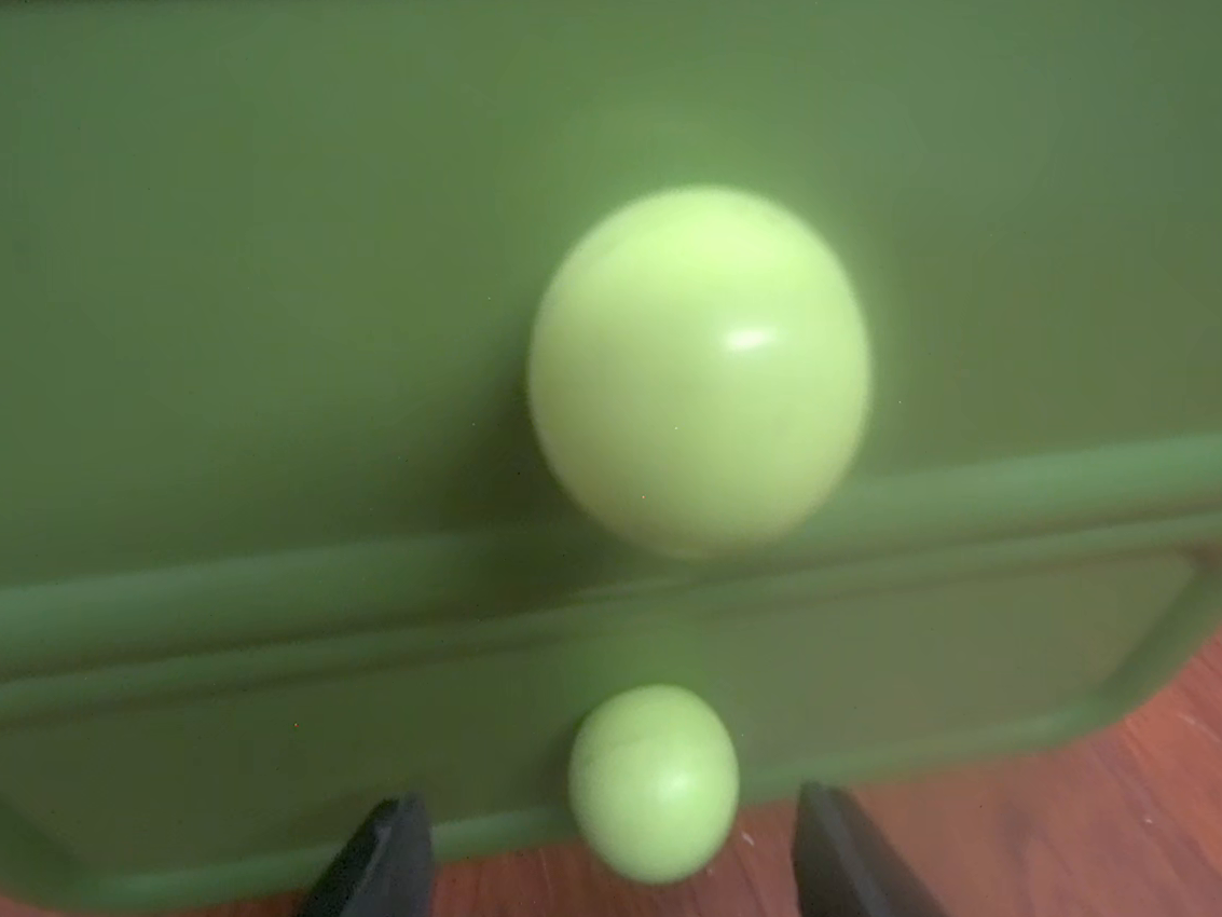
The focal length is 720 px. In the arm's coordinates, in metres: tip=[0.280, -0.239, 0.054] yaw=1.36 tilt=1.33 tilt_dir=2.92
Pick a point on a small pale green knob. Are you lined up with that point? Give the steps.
Small pale green knob: at (650, 761)
Going straight down, the gripper lands at: (621, 804)
Error right in the picture ≈ 0.003 m
Error up in the picture ≈ -0.001 m
Picture right, in the arm's axes = (cos(yaw), sin(yaw)) = (cos(1.36), sin(1.36)) = (0.209, 0.978)
Picture up, in the arm's axes = (-sin(yaw), cos(yaw)) = (-0.978, 0.209)
Move = error right * picture right + error up * picture up = 0.003 * (0.209, 0.978) + (-0.001) * (-0.978, 0.209) = (0.002, 0.003) m
New position = tip + move = (0.280, -0.239) + (0.002, 0.003) = (0.282, -0.236) m
Distance to move = sqrt(0.002^2 + 0.003^2) = 0.004 m
Lined up (within 0.02 m)? 0.004 < 0.02, so yes
